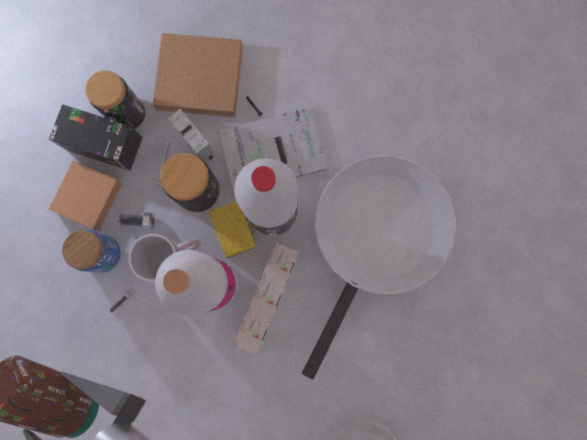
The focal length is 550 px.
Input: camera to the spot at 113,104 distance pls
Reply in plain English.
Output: The depth is 34.9 in.
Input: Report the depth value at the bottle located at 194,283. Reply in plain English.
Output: About 27.4 in.
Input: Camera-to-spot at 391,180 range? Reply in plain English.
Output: Close to 39.2 in.
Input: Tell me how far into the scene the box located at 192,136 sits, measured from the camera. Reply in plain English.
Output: It's about 36.3 in away.
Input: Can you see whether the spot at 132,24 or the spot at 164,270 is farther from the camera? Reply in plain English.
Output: Probably the spot at 132,24.
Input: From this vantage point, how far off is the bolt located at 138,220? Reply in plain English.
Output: 38.1 in, roughly.
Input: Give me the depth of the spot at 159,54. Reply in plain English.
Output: Estimated at 39.3 in.
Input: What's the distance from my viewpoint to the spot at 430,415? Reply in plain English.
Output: Maybe 37.2 in.
